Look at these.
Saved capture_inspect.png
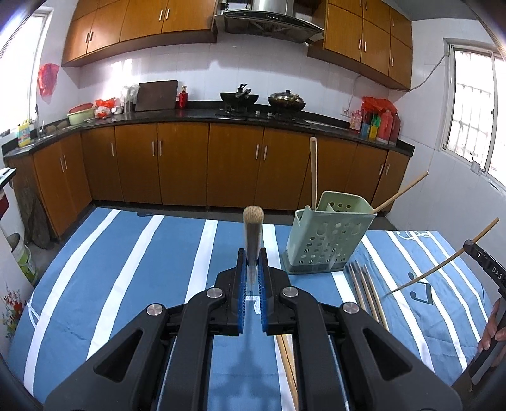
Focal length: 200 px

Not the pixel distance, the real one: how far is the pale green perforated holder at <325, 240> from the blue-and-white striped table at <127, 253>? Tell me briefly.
I'd say 36 cm.
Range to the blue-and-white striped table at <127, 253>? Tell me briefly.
I'd say 31 cm.
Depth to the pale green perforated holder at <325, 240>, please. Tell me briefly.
Estimated at 30 cm.
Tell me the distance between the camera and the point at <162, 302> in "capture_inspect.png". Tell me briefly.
25 cm.
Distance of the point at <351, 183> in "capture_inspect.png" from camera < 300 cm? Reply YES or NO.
YES
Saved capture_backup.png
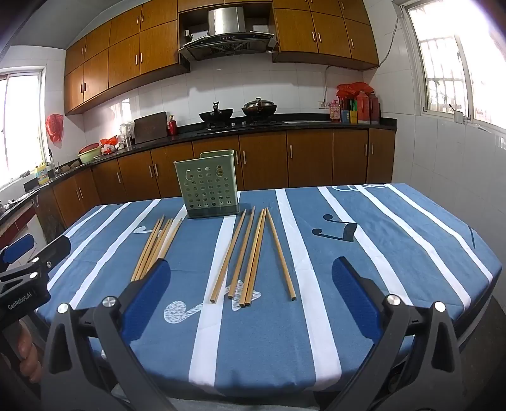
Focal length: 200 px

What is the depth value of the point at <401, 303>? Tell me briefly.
It's about 6 cm away.
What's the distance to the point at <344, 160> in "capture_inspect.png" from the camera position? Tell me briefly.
That's 145 cm.
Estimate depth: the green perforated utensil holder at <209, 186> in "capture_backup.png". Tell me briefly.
43 cm, roughly.
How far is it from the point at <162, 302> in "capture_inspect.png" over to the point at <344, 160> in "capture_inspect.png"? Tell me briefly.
Looks like 159 cm.
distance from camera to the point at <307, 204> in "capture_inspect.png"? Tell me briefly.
Approximately 165 cm.
